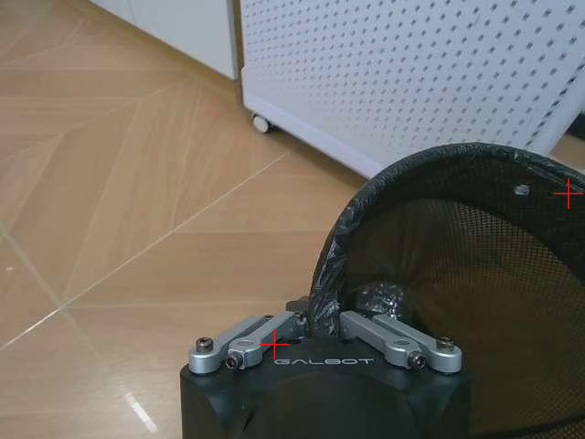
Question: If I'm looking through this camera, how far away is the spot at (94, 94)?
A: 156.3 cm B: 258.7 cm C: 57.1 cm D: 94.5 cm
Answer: D: 94.5 cm

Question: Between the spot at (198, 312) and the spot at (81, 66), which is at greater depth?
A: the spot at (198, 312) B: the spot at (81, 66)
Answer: B: the spot at (81, 66)

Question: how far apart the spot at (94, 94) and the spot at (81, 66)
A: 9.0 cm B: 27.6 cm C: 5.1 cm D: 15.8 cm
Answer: D: 15.8 cm

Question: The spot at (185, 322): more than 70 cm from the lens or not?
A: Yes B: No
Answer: B: No

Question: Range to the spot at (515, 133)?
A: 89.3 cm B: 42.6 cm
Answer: B: 42.6 cm

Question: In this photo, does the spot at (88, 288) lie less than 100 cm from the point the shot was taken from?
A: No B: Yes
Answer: B: Yes

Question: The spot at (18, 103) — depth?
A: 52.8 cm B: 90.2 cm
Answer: B: 90.2 cm

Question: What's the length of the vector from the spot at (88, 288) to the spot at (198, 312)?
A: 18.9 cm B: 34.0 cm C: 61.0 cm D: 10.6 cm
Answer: A: 18.9 cm

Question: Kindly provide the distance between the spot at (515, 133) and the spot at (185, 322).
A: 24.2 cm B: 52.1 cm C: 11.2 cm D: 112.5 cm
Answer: B: 52.1 cm

